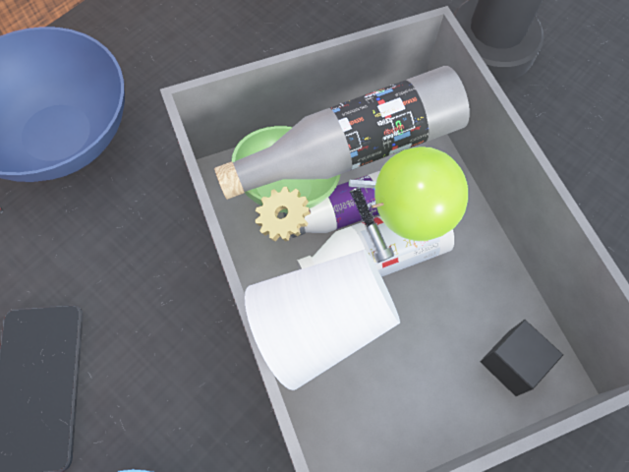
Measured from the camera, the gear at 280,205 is 0.506 m away.
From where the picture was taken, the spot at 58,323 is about 0.546 m away.
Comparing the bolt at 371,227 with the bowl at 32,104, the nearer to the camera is the bolt.
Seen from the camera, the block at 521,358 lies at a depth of 0.504 m.
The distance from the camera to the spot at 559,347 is 0.555 m.
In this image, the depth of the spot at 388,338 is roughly 0.554 m.
